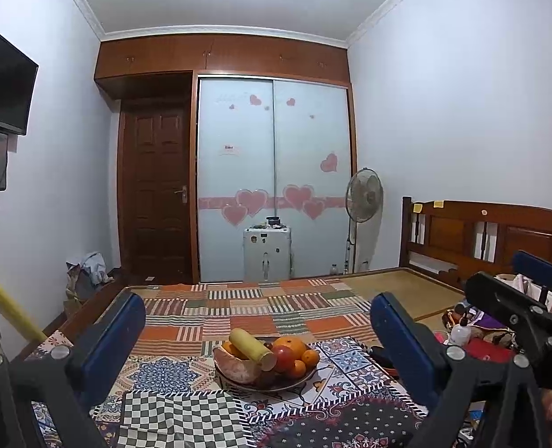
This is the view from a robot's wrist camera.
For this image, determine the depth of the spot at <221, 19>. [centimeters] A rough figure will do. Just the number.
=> 198
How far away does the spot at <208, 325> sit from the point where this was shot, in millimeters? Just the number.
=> 1052
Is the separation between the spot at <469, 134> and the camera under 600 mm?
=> no
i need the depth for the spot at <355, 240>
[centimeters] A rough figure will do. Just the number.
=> 246
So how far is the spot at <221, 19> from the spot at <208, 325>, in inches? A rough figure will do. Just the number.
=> 99
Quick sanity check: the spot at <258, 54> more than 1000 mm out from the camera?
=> yes
